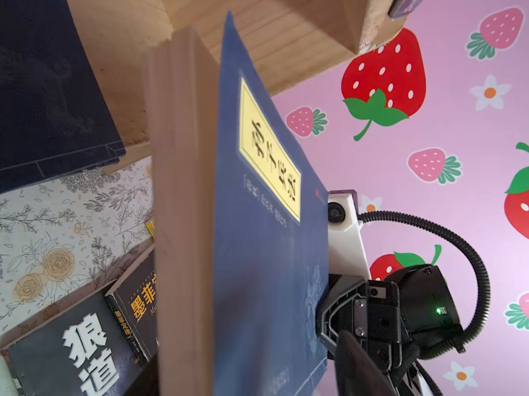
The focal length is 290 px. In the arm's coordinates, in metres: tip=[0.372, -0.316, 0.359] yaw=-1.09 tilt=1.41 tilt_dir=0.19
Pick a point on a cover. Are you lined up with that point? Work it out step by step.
Cover: pixel (72, 363)
Going straight down, the gripper lands at: (44, 385)
Gap right in the picture ≈ 0.128 m
Gap up in the picture ≈ 0.060 m
Picture right, in the arm's axes = (cos(yaw), sin(yaw)) = (cos(-1.09), sin(-1.09)) = (0.462, -0.887)
Picture up, in the arm's axes = (-sin(yaw), cos(yaw)) = (0.887, 0.462)
Move = gap right × picture right + gap up × picture up = 0.128 × (0.462, -0.887) + 0.060 × (0.887, 0.462) = (0.112, -0.086) m
Goal = tip + move = (0.372, -0.316) + (0.112, -0.086) = (0.484, -0.402) m
Distance to move = √(0.112² + (-0.086)²) = 0.141 m
Lined up (within 0.02 m)? 0.141 ≥ 0.02, so no
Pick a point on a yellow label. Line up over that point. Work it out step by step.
Yellow label: pixel (262, 151)
Going straight down, the gripper lands at: (44, 385)
Gap right in the picture ≈ -0.033 m, after correcting for the viewing angle (in raw pixels, the point is right of the landing spot)
Gap up in the picture ≈ 0.047 m
Picture right, in the arm's axes = (cos(yaw), sin(yaw)) = (cos(-1.09), sin(-1.09)) = (0.462, -0.887)
Picture up, in the arm's axes = (-sin(yaw), cos(yaw)) = (0.887, 0.462)
Move = gap right × picture right + gap up × picture up = -0.033 × (0.462, -0.887) + 0.047 × (0.887, 0.462) = (0.026, 0.051) m
Goal = tip + move = (0.372, -0.316) + (0.026, 0.051) = (0.398, -0.265) m
Distance to move = √(0.026² + 0.051²) = 0.057 m
Lined up to begin with (within 0.02 m)? 0.057 ≥ 0.02, so no
